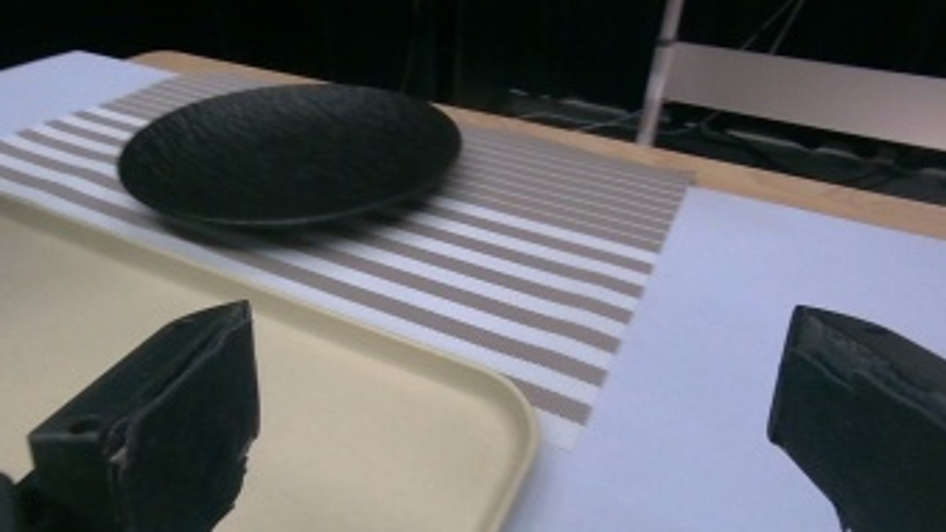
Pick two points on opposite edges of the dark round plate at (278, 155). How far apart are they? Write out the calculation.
Actual size ≈ 20.2 cm
Edges: (118, 168), (459, 143)
Apparent size = sqrt((459 - 118)^2 + (168 - 143)^2) = 342 px
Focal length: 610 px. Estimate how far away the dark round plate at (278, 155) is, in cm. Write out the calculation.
Distance from the camera = focal length * actual size / apparent size = 610 * 20.2 / 342 = 36.0 cm
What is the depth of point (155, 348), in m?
0.073
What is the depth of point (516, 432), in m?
0.222
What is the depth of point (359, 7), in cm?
145.1
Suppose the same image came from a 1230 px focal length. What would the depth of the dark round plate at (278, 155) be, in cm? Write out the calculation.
Distance from the camera = focal length * actual size / apparent size = 1230 * 20.2 / 342 = 72.6 cm
